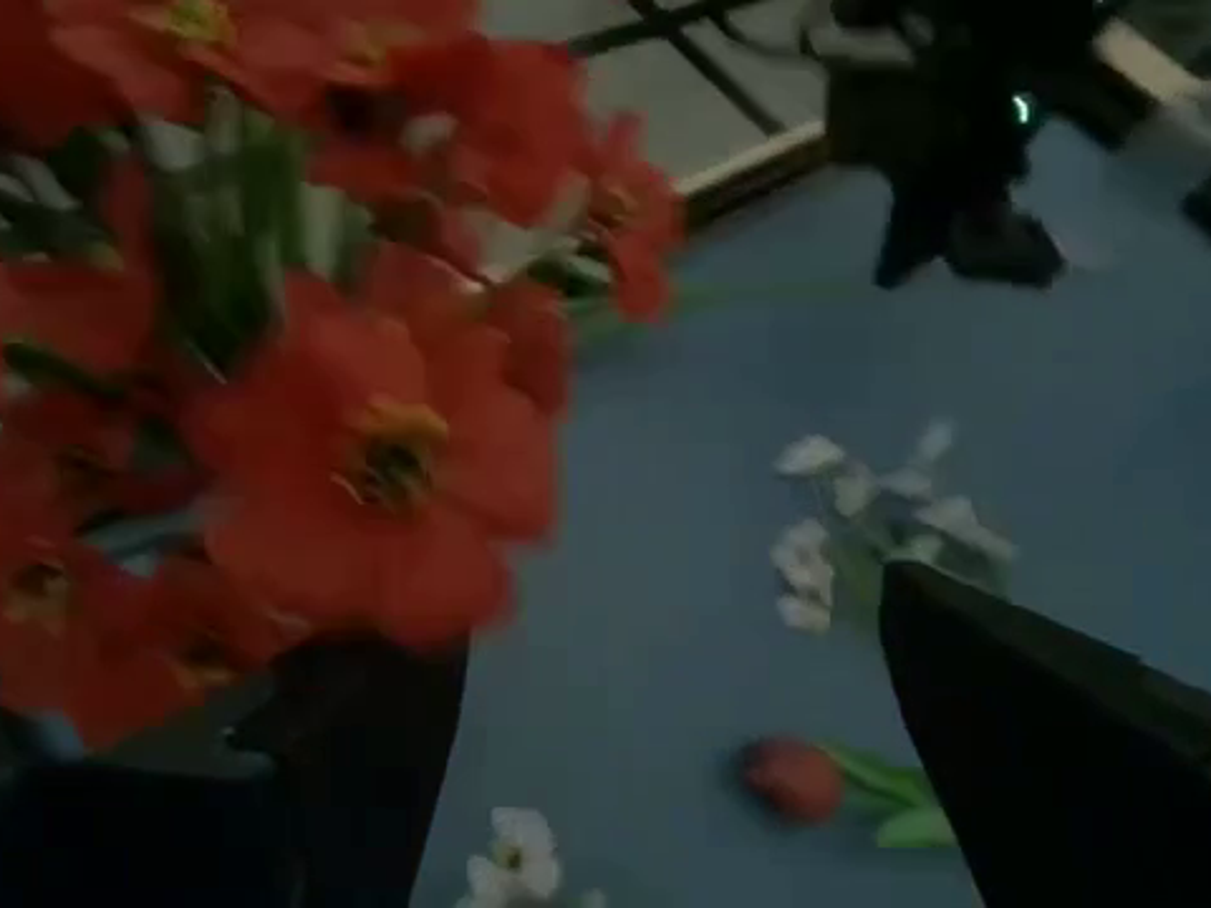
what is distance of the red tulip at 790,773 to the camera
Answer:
Maybe 36.2 cm.
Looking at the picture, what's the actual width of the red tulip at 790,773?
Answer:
I'd estimate 4.4 cm.
